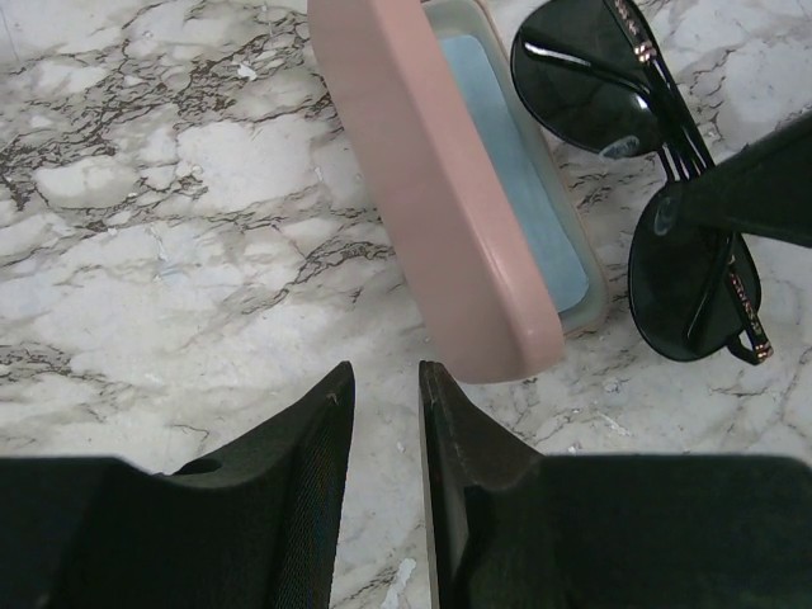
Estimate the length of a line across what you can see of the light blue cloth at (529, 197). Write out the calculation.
True size ≈ 13.8 cm
Edges: (458, 36), (576, 303)
Size in the image = √((576 − 458)² + (303 − 36)²) = 292 px
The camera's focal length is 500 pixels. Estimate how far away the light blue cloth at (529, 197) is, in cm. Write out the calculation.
Depth = focal length × true size / size in the image = 500 × 13.8 / 292 = 23.6 cm
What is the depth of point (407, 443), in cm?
21.1
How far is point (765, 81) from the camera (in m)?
0.253
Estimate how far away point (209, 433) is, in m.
0.202
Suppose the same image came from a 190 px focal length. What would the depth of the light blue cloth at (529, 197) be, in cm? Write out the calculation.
Depth = focal length × true size / size in the image = 190 × 13.8 / 292 = 9.0 cm
